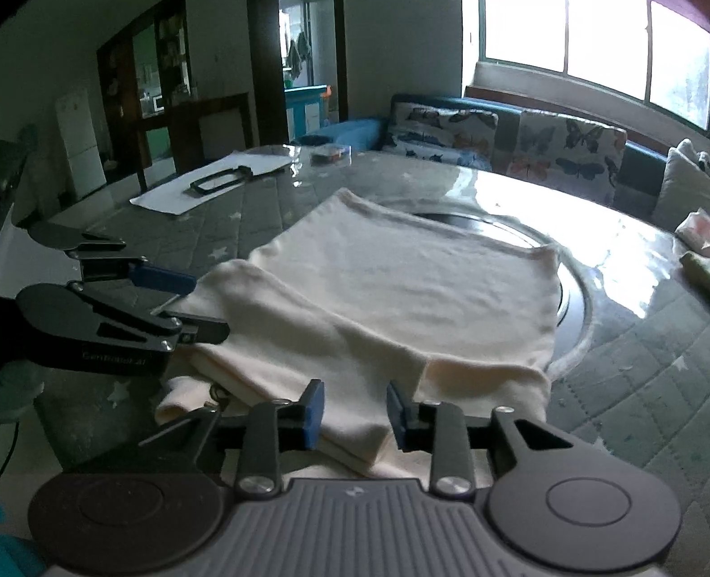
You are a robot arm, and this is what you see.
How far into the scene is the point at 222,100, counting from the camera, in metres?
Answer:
Somewhere near 2.332 m.
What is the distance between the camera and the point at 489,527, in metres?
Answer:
Somewhere near 0.043 m.
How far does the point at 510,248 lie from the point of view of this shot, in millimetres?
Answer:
Close to 335 mm.
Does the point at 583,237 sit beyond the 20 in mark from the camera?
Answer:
no
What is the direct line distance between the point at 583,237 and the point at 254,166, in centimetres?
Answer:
Straight line: 58.4 cm.
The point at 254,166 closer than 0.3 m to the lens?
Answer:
no
